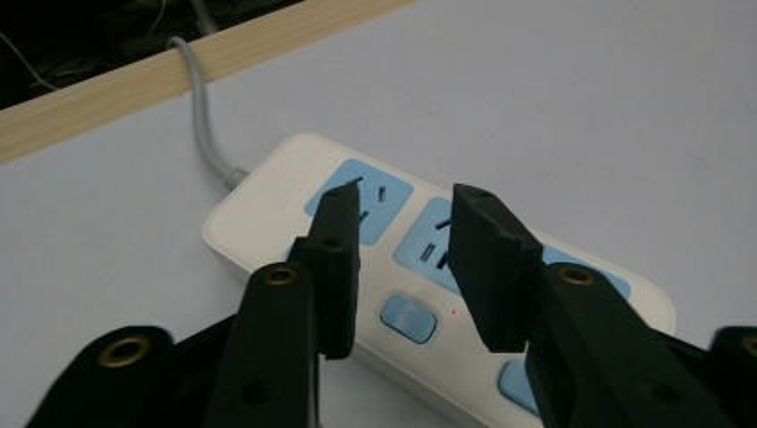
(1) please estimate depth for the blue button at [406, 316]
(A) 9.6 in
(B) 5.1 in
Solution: (B) 5.1 in
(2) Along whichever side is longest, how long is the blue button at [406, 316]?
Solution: 0.7 in
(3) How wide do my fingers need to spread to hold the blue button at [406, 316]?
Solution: 0.4 in
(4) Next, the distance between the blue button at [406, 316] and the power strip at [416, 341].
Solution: 0.3 in
